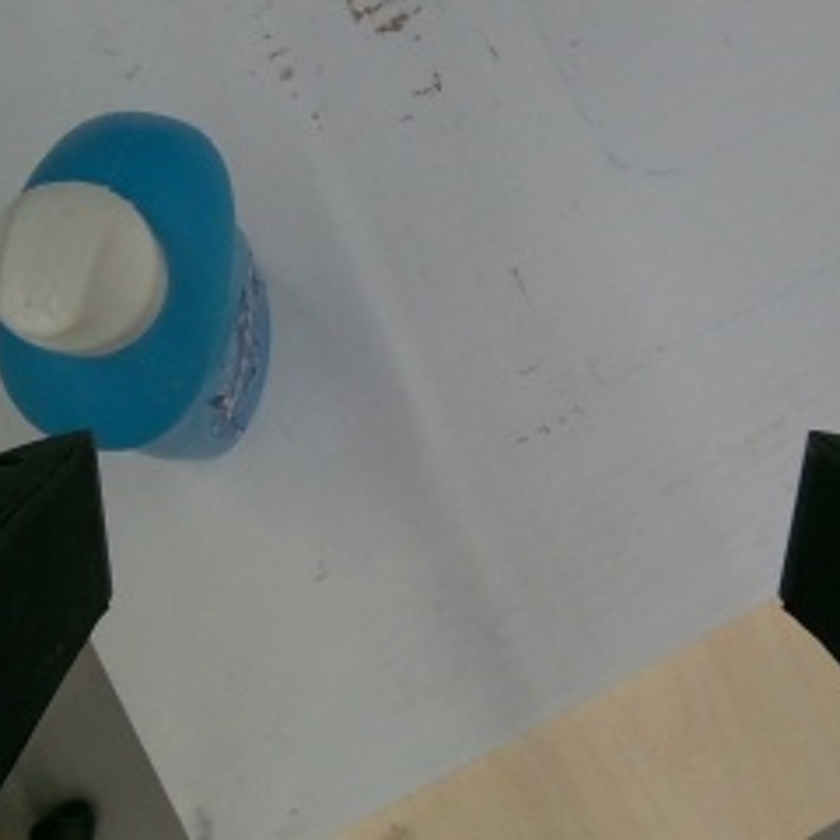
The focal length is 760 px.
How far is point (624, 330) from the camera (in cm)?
34.8
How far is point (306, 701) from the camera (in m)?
0.33
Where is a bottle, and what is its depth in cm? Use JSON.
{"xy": [141, 299], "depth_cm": 14.7}
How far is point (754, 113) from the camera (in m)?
0.36
